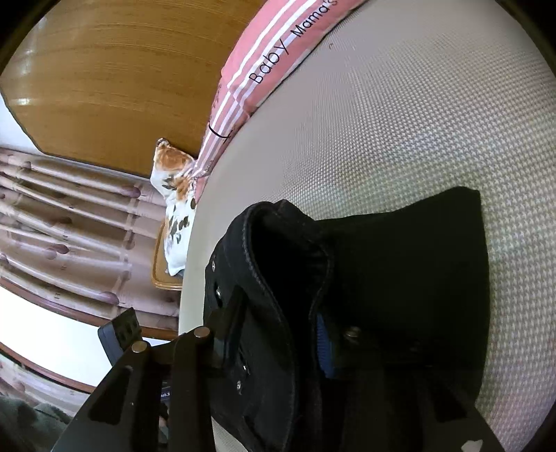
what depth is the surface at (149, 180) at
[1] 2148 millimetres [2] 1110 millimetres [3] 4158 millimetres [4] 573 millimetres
[2]

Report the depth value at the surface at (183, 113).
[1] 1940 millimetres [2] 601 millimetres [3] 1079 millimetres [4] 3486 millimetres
[2]

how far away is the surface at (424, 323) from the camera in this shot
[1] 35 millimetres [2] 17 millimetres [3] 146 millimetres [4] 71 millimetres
[4]

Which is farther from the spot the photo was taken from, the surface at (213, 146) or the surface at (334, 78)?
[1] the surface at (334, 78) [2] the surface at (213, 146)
[2]

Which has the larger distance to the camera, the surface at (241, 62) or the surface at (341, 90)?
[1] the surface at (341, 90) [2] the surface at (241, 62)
[2]

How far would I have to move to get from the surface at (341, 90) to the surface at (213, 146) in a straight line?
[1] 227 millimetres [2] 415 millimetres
[2]

